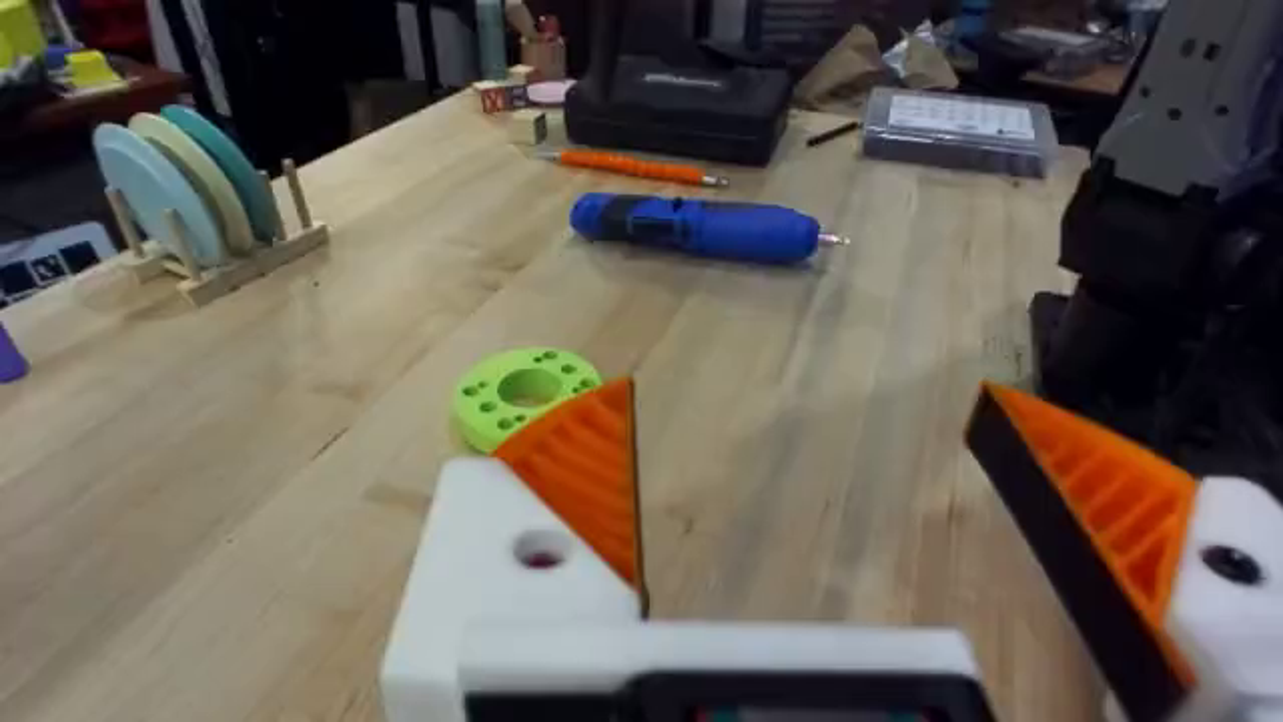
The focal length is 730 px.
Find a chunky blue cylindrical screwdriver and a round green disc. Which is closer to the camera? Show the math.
Chunky blue cylindrical screwdriver: at (690, 227), depth: about 58.9 cm
Round green disc: at (526, 392), depth: about 45.4 cm
Depths: 45.4 < 58.9
Closer: round green disc
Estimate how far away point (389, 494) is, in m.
0.39
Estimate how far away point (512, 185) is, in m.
0.73
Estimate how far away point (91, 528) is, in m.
0.37
